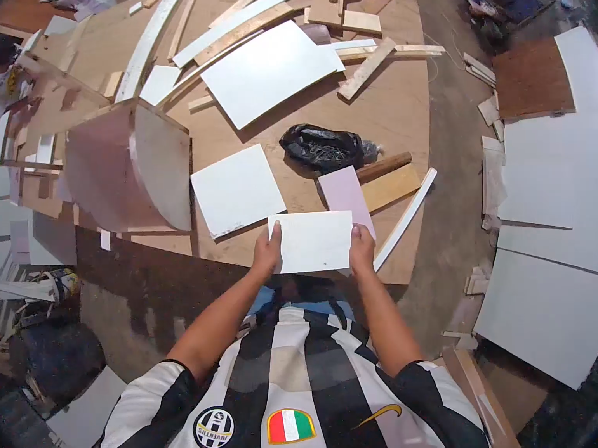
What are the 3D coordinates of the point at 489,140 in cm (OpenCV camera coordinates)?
(152.3, -65.0, 136.5)

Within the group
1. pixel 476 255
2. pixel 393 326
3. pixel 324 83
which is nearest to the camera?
pixel 393 326

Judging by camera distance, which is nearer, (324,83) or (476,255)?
(324,83)

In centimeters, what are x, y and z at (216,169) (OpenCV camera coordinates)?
(-24.1, -15.9, 65.3)

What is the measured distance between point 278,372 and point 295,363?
4.3 cm

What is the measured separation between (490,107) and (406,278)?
185.8 cm

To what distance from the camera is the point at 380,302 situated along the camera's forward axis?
0.469 m

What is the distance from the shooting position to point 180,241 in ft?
2.282

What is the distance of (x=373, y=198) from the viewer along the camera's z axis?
0.657m

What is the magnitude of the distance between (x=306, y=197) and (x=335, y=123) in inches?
9.63

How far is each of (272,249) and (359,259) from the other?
0.674 feet

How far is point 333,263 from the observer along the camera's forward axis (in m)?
0.599

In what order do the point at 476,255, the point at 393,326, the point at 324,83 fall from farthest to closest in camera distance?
the point at 476,255, the point at 324,83, the point at 393,326

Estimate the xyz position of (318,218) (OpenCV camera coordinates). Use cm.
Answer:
(4.7, -1.4, 58.7)

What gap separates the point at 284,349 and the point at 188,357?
177 mm

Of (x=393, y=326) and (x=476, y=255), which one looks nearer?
(x=393, y=326)

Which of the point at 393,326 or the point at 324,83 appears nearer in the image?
the point at 393,326

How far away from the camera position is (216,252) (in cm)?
69.1

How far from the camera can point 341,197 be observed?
646mm

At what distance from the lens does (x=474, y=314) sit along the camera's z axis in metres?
1.461

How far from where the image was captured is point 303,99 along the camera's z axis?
67.2 centimetres

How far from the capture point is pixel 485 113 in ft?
4.484

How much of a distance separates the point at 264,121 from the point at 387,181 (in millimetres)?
413
